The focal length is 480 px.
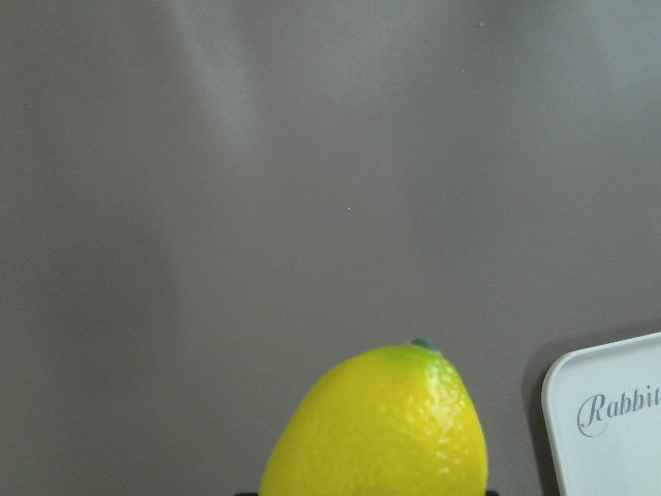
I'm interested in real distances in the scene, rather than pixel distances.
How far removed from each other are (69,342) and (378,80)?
0.26 metres

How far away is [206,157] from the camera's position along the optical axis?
0.31 metres

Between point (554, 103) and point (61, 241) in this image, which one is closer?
point (61, 241)

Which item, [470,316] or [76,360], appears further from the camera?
[470,316]

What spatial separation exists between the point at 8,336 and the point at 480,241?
0.30 m

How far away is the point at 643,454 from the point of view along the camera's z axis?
33.9 cm

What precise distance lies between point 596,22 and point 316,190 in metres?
0.28

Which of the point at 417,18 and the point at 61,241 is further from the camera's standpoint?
the point at 417,18

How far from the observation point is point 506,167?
13.96 inches

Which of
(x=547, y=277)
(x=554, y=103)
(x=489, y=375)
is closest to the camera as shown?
(x=489, y=375)

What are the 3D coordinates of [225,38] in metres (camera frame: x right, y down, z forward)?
(-0.071, -0.143, 0.323)

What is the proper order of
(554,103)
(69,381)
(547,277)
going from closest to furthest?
(69,381) → (547,277) → (554,103)

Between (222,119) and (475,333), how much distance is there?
22.2 centimetres

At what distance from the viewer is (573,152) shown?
369mm

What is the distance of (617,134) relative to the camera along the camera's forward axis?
0.38 metres

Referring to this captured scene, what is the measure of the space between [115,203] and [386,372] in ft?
0.71

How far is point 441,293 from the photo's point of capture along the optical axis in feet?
1.08

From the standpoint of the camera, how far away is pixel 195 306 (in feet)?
0.96

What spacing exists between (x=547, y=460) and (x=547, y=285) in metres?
0.12

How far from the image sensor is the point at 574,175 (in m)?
0.37

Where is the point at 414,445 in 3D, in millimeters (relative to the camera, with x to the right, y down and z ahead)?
(24, 56, 137)

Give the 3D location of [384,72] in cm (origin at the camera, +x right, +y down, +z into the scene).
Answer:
(3.9, -12.8, 34.5)

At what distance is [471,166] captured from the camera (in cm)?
34.8
